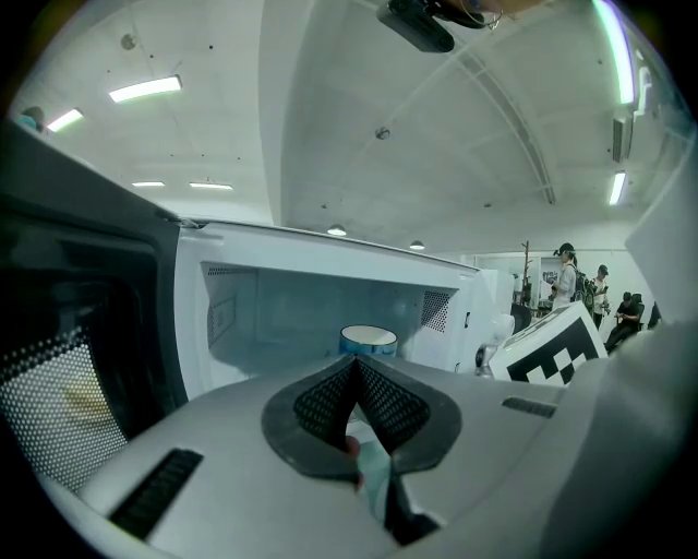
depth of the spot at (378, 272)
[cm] About 14.8 centimetres
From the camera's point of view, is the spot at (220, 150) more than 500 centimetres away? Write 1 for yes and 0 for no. 0
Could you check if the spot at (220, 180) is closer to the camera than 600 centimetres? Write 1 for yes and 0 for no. 1
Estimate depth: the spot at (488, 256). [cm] About 484.4 centimetres
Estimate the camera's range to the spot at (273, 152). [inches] About 50.9 inches
